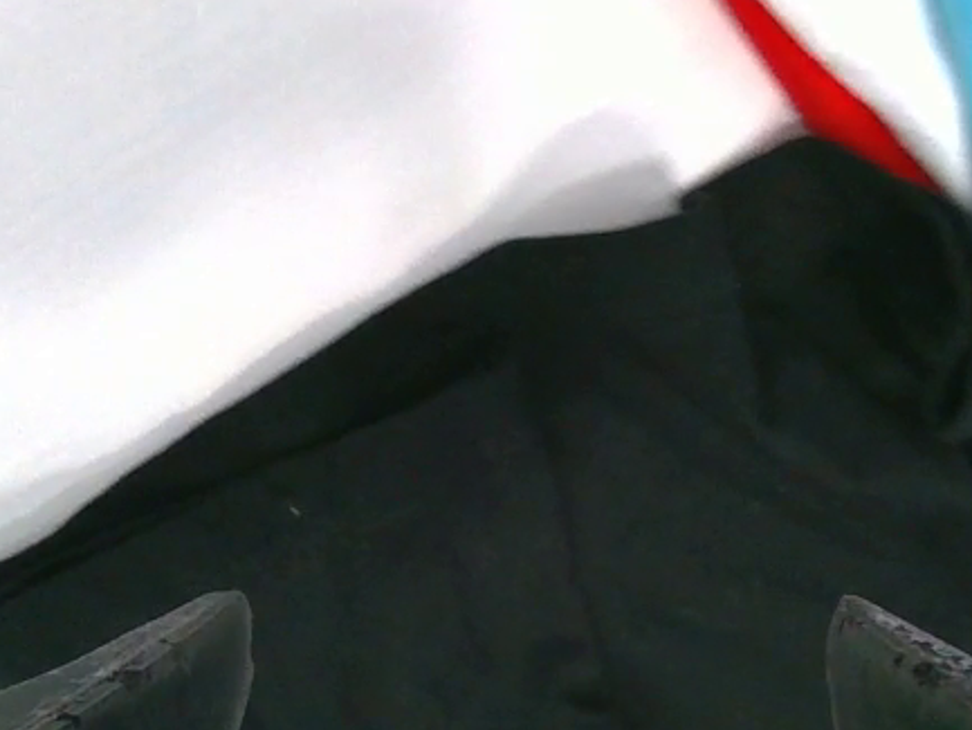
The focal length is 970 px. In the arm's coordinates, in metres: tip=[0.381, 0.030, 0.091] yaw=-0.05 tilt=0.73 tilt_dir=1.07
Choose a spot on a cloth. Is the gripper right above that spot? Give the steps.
Cloth: at (739, 409)
Going straight down, the gripper lands at: (400, 497)
Gap right in the picture ≈ 0.090 m
Gap up in the picture ≈ 0.017 m
Picture right, in the arm's axes = (cos(yaw), sin(yaw)) = (cos(-0.05), sin(-0.05)) = (0.999, -0.050)
Picture up, in the arm's axes = (-sin(yaw), cos(yaw)) = (0.050, 0.999)
Move = gap right × picture right + gap up × picture up = 0.090 × (0.999, -0.050) + 0.017 × (0.050, 0.999) = (0.091, 0.012) m
Goal = tip + move = (0.381, 0.030) + (0.091, 0.012) = (0.472, 0.042) m
Distance to move = √(0.091² + 0.012²) = 0.092 m
Lined up (within 0.02 m)? 0.092 ≥ 0.02, so no
